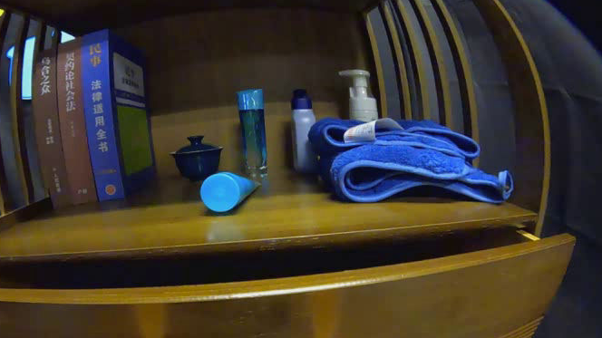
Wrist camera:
Estimate how far from the lens the spot at (354, 34) is. 526 millimeters
the depth at the brown wooden drawer at (106, 331)? 91 millimeters
From the camera, how far is the spot at (425, 84)? 385 millimeters
